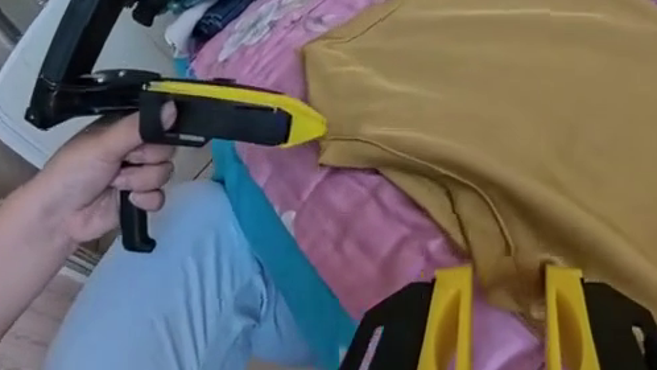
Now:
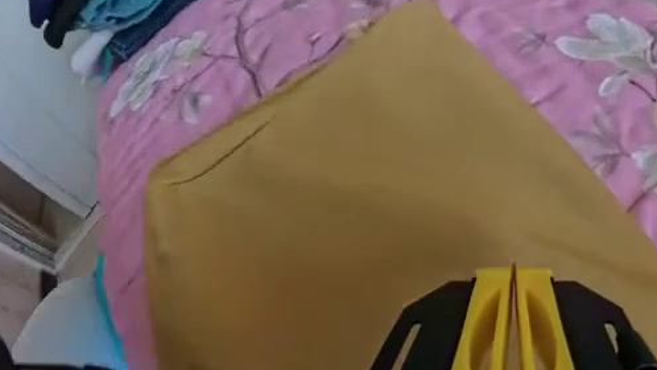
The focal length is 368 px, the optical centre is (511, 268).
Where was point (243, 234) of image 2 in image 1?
[403, 58]
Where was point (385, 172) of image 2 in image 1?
[509, 10]
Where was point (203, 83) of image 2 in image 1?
[323, 10]
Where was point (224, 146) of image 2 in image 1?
[368, 24]
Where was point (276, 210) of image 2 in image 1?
[429, 40]
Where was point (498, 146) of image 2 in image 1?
out of view
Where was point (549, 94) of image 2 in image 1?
out of view
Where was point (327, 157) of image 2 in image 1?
[462, 10]
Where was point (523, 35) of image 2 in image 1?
out of view
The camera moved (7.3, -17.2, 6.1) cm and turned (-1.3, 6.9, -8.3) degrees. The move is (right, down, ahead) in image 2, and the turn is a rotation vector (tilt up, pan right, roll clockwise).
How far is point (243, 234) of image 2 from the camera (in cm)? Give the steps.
In image 1: (403, 58)
Lens distortion: too large to triangulate
Depth ≈ 19.5 cm
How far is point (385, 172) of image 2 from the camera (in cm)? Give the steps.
In image 1: (509, 10)
Lens distortion: too large to triangulate
Depth ≈ 20.8 cm
